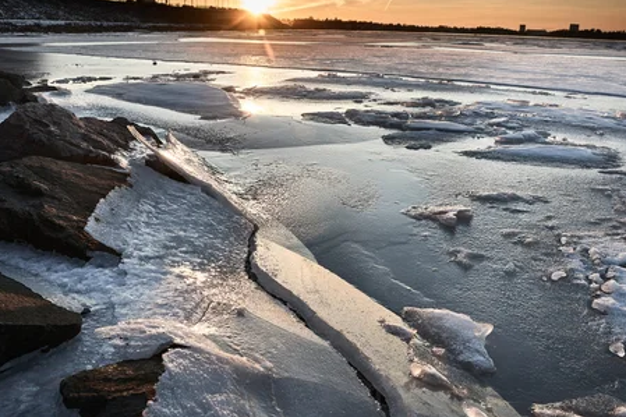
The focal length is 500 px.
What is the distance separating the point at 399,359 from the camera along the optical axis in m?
2.77

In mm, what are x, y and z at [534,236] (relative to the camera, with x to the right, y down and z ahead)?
(2081, 262, 4537)

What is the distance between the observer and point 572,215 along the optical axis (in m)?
5.08

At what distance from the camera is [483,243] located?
4386 millimetres

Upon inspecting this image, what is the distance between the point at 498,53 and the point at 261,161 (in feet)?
122

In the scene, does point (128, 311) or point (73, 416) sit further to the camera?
point (128, 311)

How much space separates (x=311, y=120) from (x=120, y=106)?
12.9ft

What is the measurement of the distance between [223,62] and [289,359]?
23.1 meters

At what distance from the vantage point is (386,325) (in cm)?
308

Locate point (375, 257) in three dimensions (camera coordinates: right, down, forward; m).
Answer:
(0.53, 0.41, 4.13)

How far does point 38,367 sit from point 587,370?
282 centimetres

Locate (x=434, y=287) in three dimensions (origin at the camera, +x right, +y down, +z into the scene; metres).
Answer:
(0.90, 0.59, 3.62)

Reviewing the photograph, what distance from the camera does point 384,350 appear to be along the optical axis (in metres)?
2.82

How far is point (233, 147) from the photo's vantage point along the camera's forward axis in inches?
304

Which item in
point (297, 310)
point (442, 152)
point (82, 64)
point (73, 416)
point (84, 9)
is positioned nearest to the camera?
point (73, 416)

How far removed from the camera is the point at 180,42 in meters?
40.7

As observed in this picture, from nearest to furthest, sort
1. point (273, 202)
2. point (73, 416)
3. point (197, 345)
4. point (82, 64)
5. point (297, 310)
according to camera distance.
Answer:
point (73, 416)
point (197, 345)
point (297, 310)
point (273, 202)
point (82, 64)

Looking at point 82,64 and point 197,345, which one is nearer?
point 197,345

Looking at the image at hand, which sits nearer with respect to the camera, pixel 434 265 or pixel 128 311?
pixel 128 311

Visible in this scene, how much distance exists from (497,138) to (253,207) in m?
5.46

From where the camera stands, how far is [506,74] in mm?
21533

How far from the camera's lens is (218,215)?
4543 millimetres

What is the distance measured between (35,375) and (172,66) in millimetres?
20258
